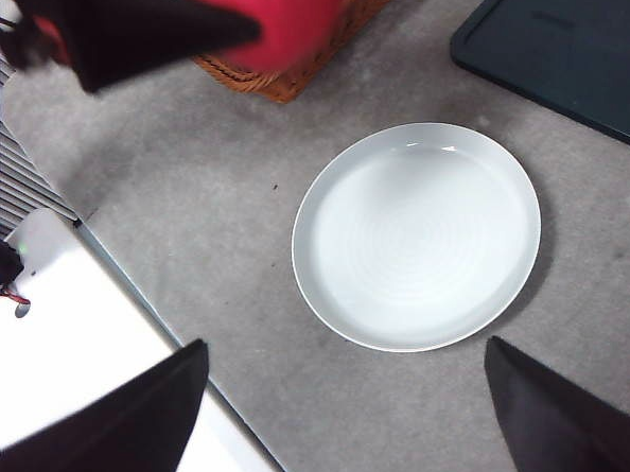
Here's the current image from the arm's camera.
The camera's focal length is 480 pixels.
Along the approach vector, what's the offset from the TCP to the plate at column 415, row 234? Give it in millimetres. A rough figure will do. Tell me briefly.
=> Something like 237 millimetres.
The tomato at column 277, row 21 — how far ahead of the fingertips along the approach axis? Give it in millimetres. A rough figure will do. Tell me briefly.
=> Approx. 149 millimetres.
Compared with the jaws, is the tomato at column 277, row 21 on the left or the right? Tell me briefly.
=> Confirmed: left.
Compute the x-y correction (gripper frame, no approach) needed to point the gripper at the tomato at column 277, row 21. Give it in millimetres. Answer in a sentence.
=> It's 34 millimetres left and 86 millimetres up in the gripper's frame.
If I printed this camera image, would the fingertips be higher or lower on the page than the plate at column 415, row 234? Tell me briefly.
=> The fingertips are lower in the camera image.
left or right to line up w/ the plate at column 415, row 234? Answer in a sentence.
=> I'm going with right.
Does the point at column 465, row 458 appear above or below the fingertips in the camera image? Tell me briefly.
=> In the camera image, the point at column 465, row 458 is below the fingertips.
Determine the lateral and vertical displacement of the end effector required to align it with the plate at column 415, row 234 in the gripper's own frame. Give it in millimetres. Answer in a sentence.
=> The alignment correction needed for the plate at column 415, row 234 in the end effector's frame is 52 millimetres right and 58 millimetres down.
